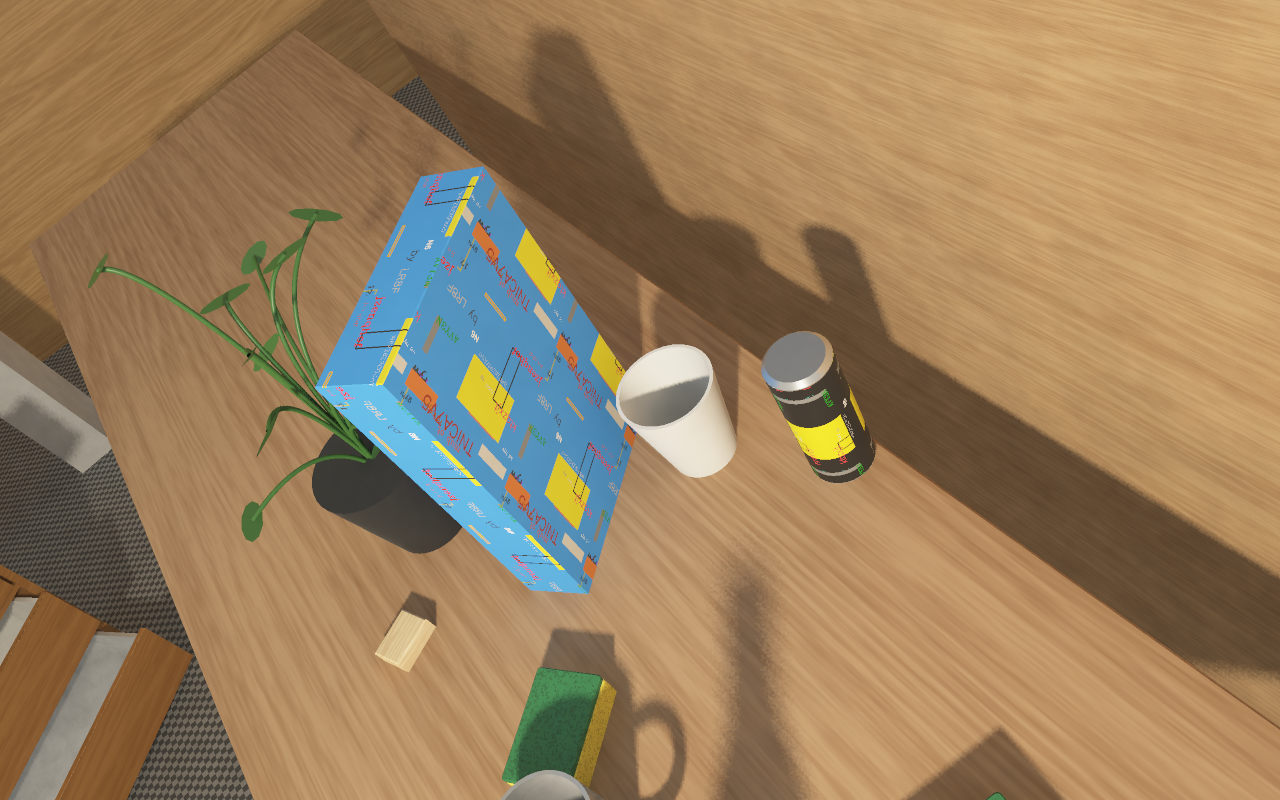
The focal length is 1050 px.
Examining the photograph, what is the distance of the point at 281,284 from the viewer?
52.96 inches

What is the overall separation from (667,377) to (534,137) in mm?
847

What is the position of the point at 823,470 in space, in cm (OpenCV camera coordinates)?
(14.2, 5.5, 81.5)

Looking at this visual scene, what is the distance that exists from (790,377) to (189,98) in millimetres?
2697

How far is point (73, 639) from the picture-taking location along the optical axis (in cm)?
197.9

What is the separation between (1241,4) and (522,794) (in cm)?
60.7

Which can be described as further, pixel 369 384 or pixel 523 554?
pixel 523 554

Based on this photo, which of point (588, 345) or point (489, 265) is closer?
point (489, 265)

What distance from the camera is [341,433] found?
882mm

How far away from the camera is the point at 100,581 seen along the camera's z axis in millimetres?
2385

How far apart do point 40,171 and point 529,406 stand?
262.2 cm

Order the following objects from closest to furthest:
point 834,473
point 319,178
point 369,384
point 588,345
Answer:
point 369,384 < point 834,473 < point 588,345 < point 319,178

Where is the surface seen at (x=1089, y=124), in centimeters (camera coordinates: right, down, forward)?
(24.7, -15.1, 57.7)

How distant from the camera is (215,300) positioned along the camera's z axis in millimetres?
824

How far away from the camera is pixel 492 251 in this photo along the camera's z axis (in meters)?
0.76

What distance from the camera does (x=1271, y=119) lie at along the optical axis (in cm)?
47.6

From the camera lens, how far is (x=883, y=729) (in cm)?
70.2

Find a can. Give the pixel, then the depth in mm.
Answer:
(819, 406), 748 mm

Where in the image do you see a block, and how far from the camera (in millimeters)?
[405,640], 893 millimeters
